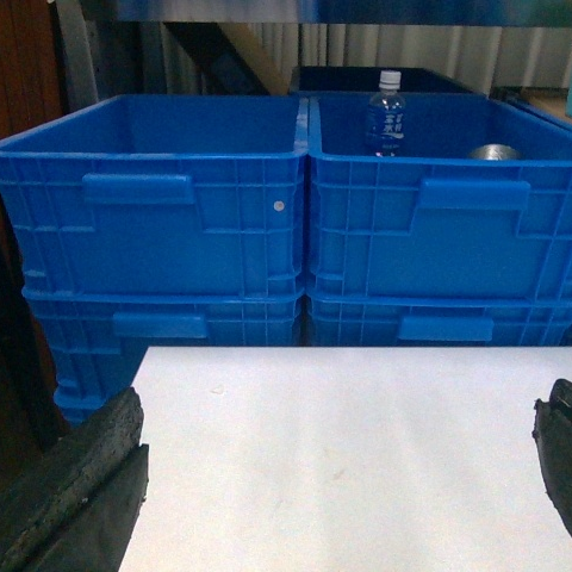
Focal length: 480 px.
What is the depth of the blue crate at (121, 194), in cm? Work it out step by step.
Actual size ≈ 29.4 cm
Edge pixels: (1, 193), (302, 197)
Size in pixels = sqrt((302 - 1)^2 + (197 - 193)^2) = 301 px
Distance = focal length * actual size / size in pixels = 480 * 29.4 / 301 = 46.9 cm
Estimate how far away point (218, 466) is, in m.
0.397
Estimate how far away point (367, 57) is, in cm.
186.5
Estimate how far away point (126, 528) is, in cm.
9.3
